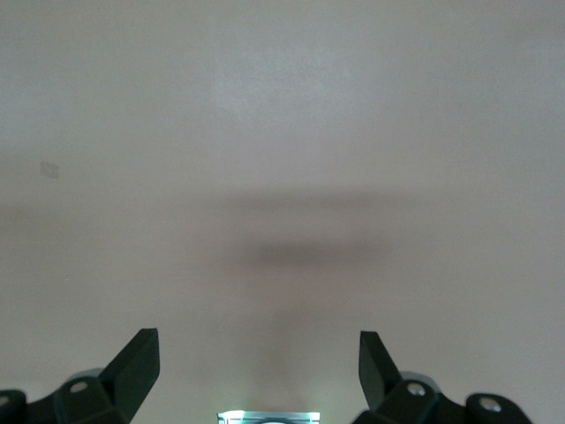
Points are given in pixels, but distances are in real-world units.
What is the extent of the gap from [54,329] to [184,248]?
29.8 cm

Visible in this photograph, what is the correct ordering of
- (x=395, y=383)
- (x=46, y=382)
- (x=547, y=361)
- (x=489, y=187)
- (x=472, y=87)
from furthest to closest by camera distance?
(x=46, y=382) > (x=547, y=361) > (x=489, y=187) > (x=472, y=87) > (x=395, y=383)

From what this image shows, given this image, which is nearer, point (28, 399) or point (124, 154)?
point (124, 154)

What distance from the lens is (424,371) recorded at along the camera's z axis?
23.87 inches

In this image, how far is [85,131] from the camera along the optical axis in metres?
0.535

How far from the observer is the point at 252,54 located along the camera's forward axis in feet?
1.638

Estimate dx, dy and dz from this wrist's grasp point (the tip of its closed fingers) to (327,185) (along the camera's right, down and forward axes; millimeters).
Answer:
(79, -104, 375)

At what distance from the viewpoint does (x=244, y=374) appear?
622mm

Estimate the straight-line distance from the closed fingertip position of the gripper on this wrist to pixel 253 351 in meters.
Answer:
0.486

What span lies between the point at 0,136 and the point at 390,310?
70.1cm

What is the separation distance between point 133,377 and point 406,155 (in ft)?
1.609

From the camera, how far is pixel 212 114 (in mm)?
521

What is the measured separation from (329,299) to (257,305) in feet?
0.409

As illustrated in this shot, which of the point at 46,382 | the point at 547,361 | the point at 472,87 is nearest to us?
the point at 472,87

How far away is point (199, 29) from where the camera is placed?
49.4 cm

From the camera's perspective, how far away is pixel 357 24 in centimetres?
48.4

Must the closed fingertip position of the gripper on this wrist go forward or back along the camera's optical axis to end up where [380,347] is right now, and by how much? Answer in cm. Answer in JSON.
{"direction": "back", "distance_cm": 3.2}

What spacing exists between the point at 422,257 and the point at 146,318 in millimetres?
487

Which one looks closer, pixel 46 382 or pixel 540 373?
pixel 540 373

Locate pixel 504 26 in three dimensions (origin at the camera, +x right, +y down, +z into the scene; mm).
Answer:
(311, -263, 478)

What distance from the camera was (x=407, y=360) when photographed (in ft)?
1.977

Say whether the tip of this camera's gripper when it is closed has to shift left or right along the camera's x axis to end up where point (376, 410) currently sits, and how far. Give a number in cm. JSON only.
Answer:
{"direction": "right", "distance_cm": 3.8}

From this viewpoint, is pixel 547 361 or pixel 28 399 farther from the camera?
pixel 28 399

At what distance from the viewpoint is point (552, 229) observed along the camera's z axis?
21.28 inches

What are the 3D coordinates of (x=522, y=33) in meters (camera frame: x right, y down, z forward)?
(0.336, -0.255, 0.479)

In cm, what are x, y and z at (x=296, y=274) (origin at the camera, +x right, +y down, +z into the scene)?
(1.9, 10.2, 57.4)

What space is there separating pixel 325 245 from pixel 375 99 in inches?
9.38
